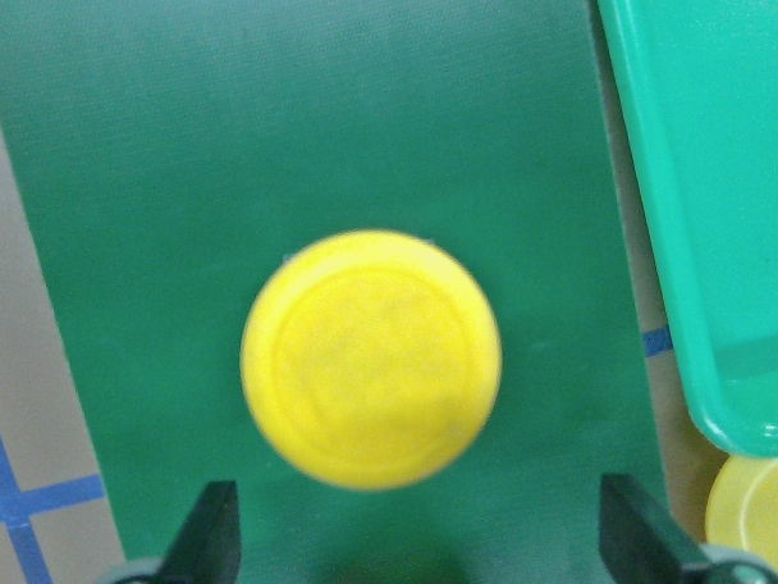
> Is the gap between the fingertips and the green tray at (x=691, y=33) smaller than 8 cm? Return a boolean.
false
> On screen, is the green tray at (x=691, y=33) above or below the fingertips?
above
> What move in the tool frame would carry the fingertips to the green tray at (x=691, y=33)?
0.103 m to the right, 0.138 m up, 0.068 m forward
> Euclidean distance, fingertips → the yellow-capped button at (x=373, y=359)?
0.043 m
